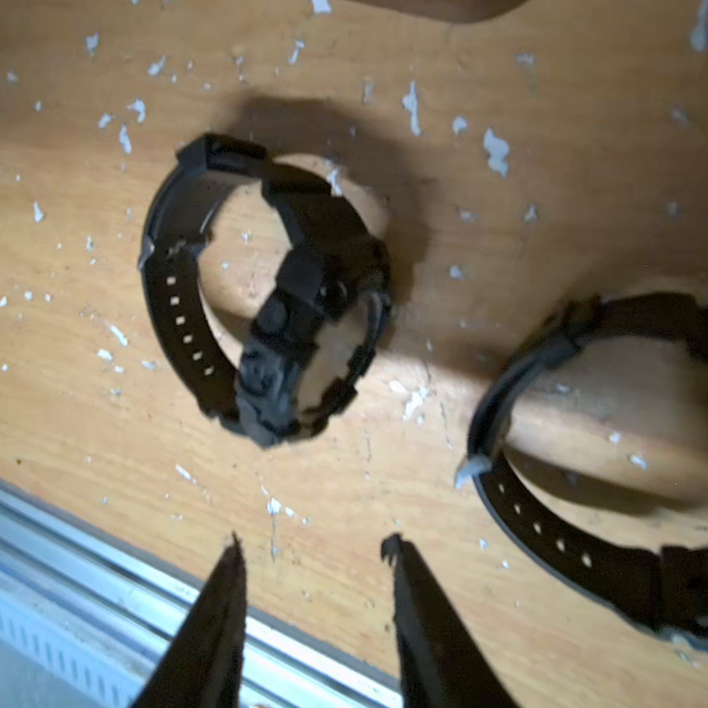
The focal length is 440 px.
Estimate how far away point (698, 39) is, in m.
0.09
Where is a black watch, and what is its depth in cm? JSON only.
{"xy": [276, 399], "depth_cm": 10.1}
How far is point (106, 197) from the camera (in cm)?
16.6
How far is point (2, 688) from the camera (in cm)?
32.3
